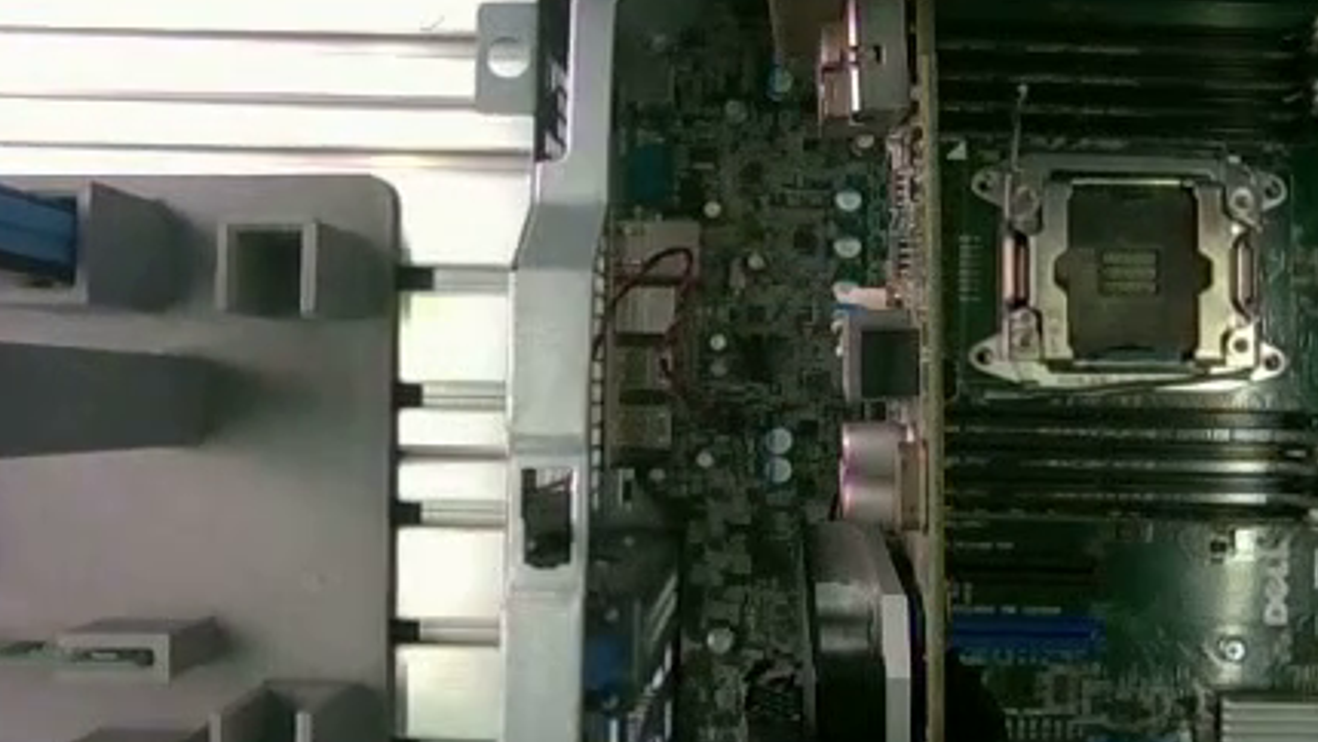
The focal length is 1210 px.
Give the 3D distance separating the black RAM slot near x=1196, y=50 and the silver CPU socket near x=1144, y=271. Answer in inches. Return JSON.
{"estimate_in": 2.9}
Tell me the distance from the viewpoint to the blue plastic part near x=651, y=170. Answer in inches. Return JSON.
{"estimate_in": 15.2}
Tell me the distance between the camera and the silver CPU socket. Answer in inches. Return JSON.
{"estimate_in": 15.3}
